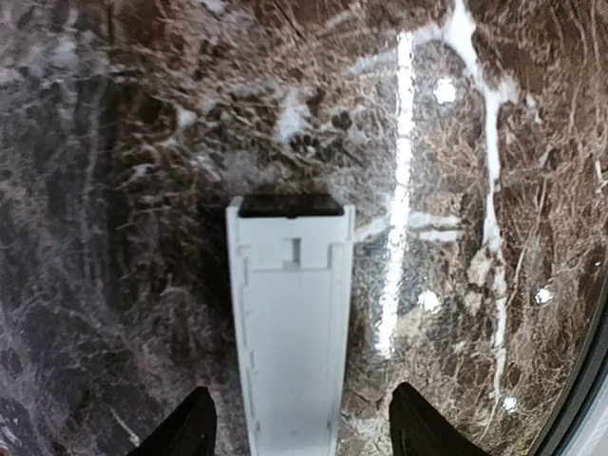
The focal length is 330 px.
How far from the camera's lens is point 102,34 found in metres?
0.078

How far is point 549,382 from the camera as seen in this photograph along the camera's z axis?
130 millimetres

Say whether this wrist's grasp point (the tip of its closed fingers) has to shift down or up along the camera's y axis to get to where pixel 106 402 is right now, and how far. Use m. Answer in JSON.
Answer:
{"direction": "down", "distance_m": 0.019}

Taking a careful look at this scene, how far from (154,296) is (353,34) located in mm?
104

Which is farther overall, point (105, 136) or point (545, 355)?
point (545, 355)

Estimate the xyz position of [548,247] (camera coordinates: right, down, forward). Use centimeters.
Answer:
(10.7, 0.8, 10.9)

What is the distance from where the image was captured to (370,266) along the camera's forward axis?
103mm

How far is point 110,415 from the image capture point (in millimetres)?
110

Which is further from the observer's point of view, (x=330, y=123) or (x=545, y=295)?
(x=545, y=295)

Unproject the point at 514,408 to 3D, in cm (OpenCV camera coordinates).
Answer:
(11.9, 9.8, 13.1)

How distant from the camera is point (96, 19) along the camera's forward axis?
3.01 inches

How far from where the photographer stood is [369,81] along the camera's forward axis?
0.294 feet

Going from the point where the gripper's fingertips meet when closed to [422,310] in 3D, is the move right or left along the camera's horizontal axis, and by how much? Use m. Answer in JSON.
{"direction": "right", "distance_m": 0.043}

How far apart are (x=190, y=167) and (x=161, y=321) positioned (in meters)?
0.052

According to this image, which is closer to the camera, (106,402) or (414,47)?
(414,47)

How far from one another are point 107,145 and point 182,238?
3.8 centimetres

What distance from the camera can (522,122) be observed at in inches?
3.78

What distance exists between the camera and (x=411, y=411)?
7.2 cm

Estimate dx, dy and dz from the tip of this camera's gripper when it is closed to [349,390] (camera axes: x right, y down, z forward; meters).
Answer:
(0.018, 0.008, 0.022)

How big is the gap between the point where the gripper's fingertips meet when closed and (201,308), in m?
0.044

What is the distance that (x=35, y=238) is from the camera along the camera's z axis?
9.0 centimetres

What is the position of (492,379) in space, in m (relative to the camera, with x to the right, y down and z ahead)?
(0.092, 0.070, 0.122)

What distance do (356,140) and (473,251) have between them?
0.192 feet

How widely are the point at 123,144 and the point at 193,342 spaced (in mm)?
69
